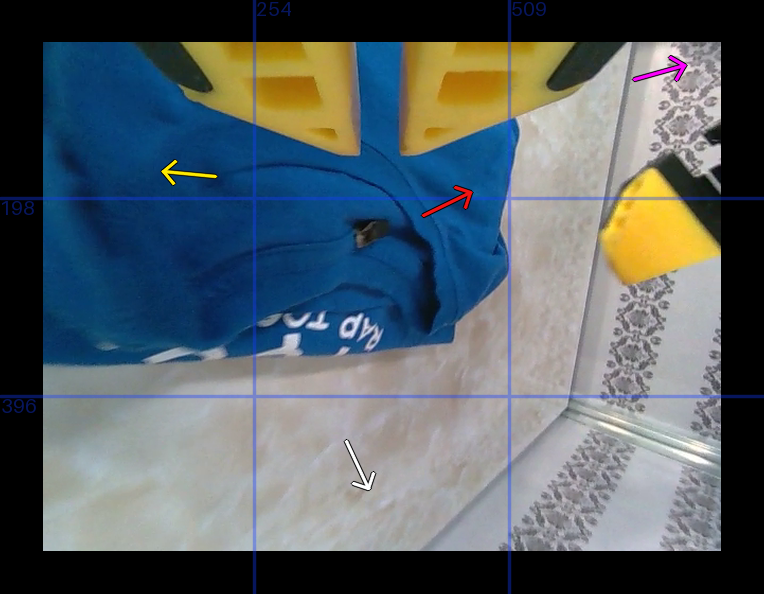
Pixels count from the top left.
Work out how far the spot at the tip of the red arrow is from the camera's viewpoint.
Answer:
roughly 24.7 cm
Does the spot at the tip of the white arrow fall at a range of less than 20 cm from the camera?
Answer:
nope
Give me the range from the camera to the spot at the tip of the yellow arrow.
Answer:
roughly 12.9 cm
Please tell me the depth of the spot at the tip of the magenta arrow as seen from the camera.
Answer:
roughly 60.0 cm
